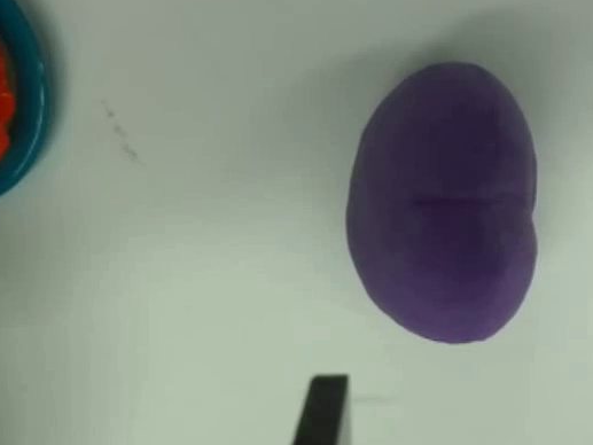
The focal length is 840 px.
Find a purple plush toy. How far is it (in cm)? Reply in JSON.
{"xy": [442, 198], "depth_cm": 24.0}
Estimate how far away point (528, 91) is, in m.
0.294
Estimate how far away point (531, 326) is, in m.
0.321
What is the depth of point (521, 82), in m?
0.294
